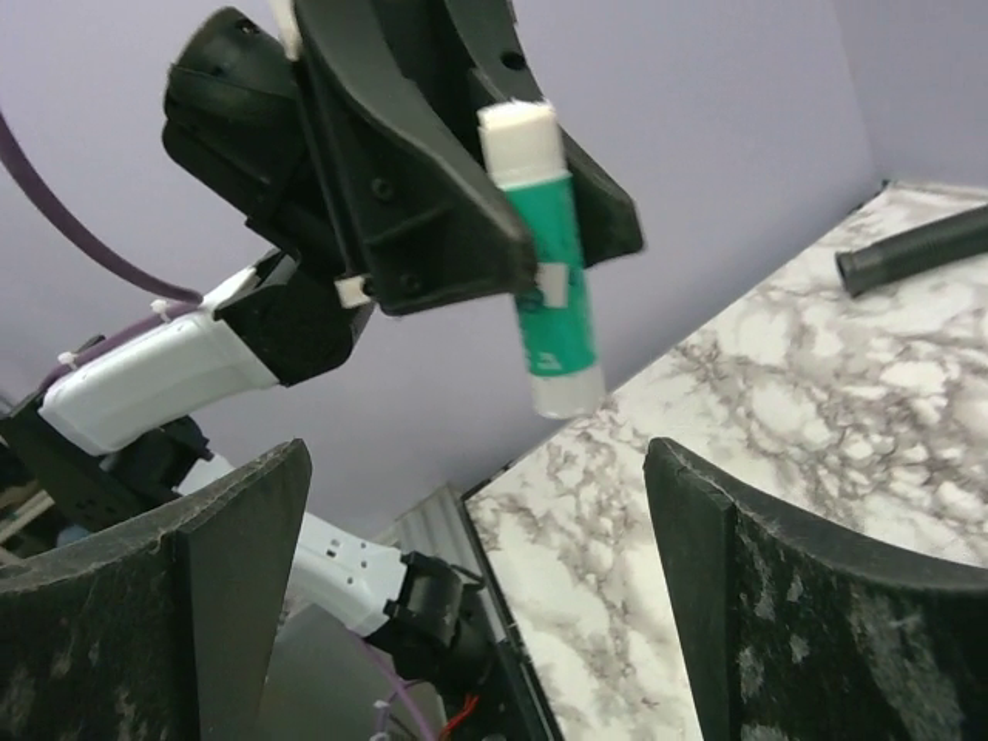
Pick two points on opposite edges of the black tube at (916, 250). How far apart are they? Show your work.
Physical size: about 4.7 cm
Edges: (910, 230), (923, 271)
Size in the image = sqrt((923 - 910)^2 + (271 - 230)^2) = 43 px
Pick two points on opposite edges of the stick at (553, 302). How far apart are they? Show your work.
Physical size: about 7.7 cm
Edges: (513, 100), (577, 416)
Size in the image = sqrt((577 - 513)^2 + (416 - 100)^2) = 322 px
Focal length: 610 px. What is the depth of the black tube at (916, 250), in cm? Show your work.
Depth = focal length * physical size / size in the image = 610 * 4.7 / 43 = 66.7 cm
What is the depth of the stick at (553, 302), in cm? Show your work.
Depth = focal length * physical size / size in the image = 610 * 7.7 / 322 = 14.6 cm
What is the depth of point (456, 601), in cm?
54.2
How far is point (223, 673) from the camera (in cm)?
10.3
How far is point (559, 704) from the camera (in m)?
0.52
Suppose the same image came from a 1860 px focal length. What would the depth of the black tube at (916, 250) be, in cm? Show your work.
Depth = focal length * physical size / size in the image = 1860 * 4.7 / 43 = 203.3 cm
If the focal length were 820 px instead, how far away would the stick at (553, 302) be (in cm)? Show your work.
Depth = focal length * physical size / size in the image = 820 * 7.7 / 322 = 19.6 cm
